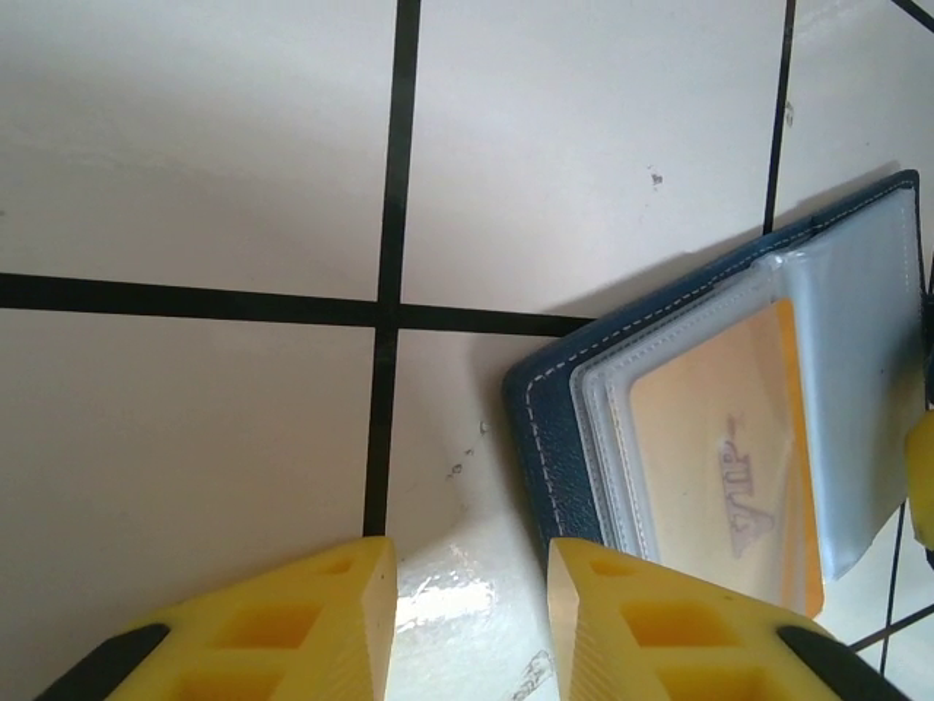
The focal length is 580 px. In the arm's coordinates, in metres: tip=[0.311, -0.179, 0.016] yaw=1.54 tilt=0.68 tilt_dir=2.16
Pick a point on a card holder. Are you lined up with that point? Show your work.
Card holder: at (711, 431)
Going straight down, the gripper lands at: (448, 547)
Offset right in the picture ≈ 0.059 m
Offset up in the picture ≈ 0.015 m
Picture right, in the arm's axes = (cos(yaw), sin(yaw)) = (cos(1.54), sin(1.54)) = (0.031, 1.000)
Picture up, in the arm's axes = (-sin(yaw), cos(yaw)) = (-1.000, 0.031)
Move = offset right × picture right + offset up × picture up = 0.059 × (0.031, 1.000) + 0.015 × (-1.000, 0.031) = (-0.013, 0.059) m
Target = tip + move = (0.311, -0.179) + (-0.013, 0.059) = (0.298, -0.120) m
Length of the move = √((-0.013)² + 0.059²) = 0.060 m
Lined up (within 0.02 m)? 0.060 ≥ 0.02, so no
